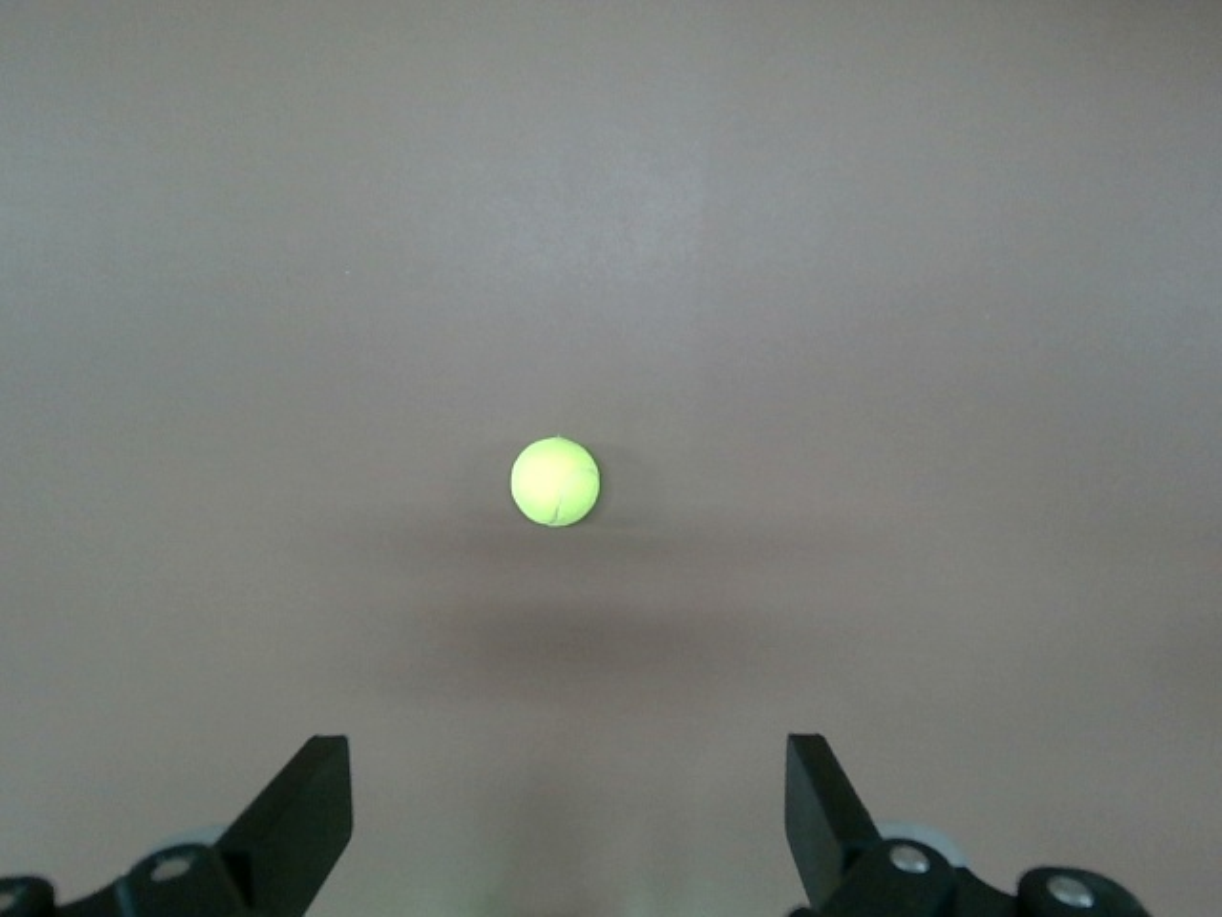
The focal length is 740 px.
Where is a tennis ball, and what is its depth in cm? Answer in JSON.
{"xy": [554, 478], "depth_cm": 53.0}
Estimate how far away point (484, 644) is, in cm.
61.1
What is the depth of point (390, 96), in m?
0.535
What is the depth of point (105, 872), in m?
0.652
